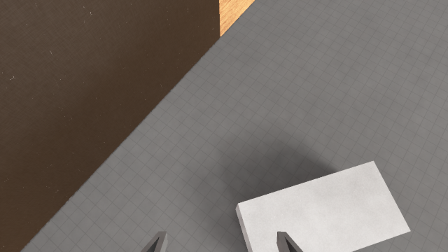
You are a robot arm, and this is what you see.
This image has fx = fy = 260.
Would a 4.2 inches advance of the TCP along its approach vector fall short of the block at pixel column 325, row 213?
No

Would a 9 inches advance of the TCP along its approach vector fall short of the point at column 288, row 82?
No

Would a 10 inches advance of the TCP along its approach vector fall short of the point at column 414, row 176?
No

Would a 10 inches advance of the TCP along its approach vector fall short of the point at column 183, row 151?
No

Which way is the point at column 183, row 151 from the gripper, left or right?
Left

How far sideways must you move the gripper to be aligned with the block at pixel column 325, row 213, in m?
Right: 0.068 meters

